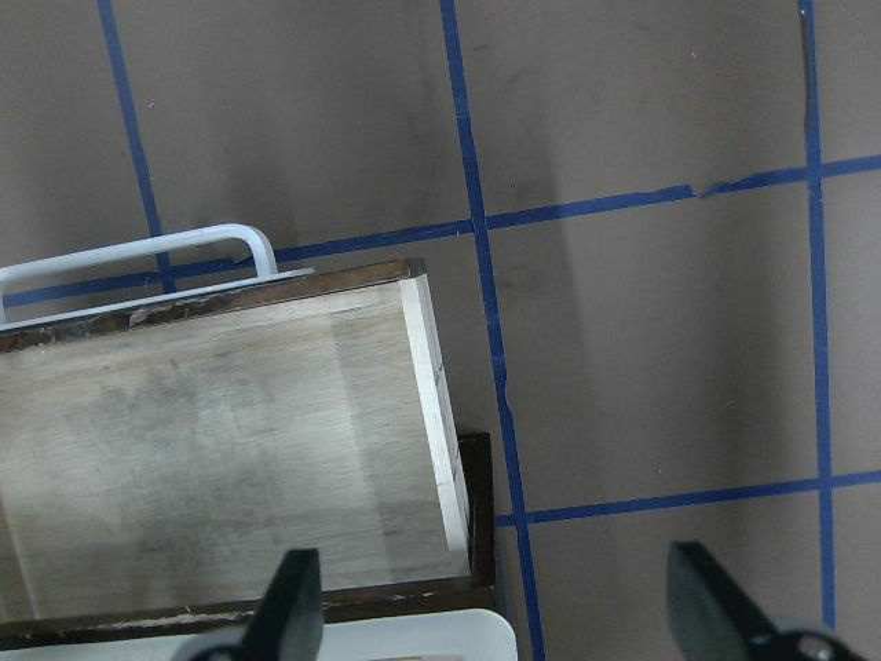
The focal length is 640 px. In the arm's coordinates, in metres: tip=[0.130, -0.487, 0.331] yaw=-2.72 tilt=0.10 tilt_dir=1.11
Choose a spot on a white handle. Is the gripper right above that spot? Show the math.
White handle: pixel (207, 234)
Where the gripper would land: (492, 340)
Error right in the picture ≈ -0.146 m
Error up in the picture ≈ 0.083 m
Picture right, in the arm's axes = (cos(yaw), sin(yaw)) = (cos(-2.72), sin(-2.72)) = (-0.912, -0.409)
Picture up, in the arm's axes = (-sin(yaw), cos(yaw)) = (0.409, -0.912)
Move = error right × picture right + error up × picture up = -0.146 × (-0.912, -0.409) + 0.083 × (0.409, -0.912) = (0.167, -0.016) m
Goal = tip + move = (0.130, -0.487) + (0.167, -0.016) = (0.297, -0.503) m
Distance to move = √(0.167² + (-0.016)²) = 0.168 m
Lined up (within 0.02 m)? 0.168 ≥ 0.02, so no
